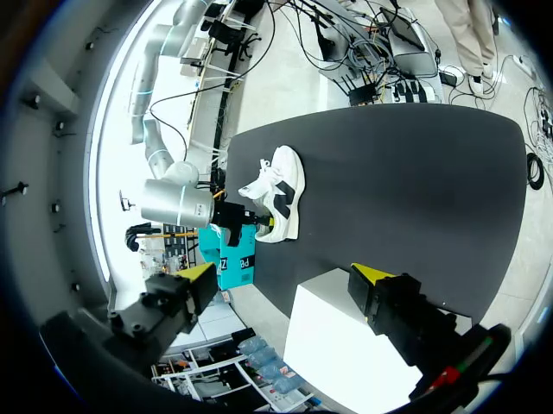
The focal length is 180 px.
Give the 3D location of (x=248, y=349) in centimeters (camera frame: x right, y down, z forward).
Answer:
(-50.6, 220.2, 197.6)

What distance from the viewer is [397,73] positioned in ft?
2.356

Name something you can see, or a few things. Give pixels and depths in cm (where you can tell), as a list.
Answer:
- shoebox (346, 354)
- shoe (280, 194): 49.7 cm

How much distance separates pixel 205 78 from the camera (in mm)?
2355

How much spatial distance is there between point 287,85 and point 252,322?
3423mm

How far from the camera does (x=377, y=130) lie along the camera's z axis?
33.8cm

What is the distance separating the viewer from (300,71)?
1.605 metres

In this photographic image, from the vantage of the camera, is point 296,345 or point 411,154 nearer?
point 411,154

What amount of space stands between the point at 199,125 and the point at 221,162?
3.004ft

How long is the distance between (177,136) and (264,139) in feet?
9.684

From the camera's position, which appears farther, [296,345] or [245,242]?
[245,242]

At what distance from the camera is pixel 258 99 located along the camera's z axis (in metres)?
2.233

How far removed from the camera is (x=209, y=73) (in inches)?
107.56

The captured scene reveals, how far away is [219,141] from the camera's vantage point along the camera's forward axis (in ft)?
11.058

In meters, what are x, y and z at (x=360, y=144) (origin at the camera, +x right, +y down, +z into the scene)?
(0.178, -0.129, 0.374)

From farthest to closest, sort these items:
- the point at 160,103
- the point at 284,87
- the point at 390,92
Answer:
1. the point at 160,103
2. the point at 284,87
3. the point at 390,92

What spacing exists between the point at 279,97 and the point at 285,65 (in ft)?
1.518

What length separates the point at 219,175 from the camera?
2.690 metres
